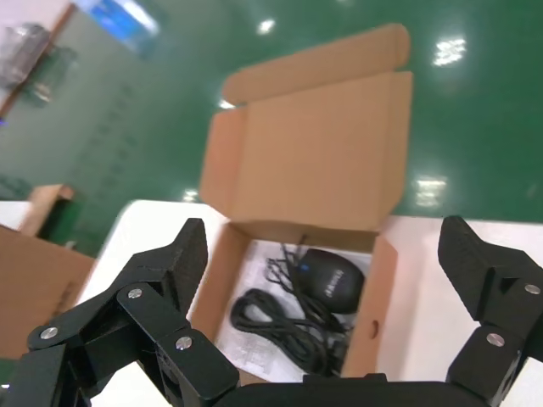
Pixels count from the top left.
**quick check: pixel 373,367 or the open box at 314,153 closer to cam?**
pixel 373,367

**Pixel 260,73 is how far from the camera?**
Its depth is about 0.512 m.

**Relative to pixel 441,289, how far back does pixel 309,122 sit?**
Estimated 0.123 m.

**What distance is pixel 333,333 from the camera at?**
Maybe 0.373 m.

**How far from the camera would you say pixel 103,308 is?**
Its depth is about 0.101 m.

**Can you tell if pixel 172,332 is more than 0.1 m away from the camera?**
no

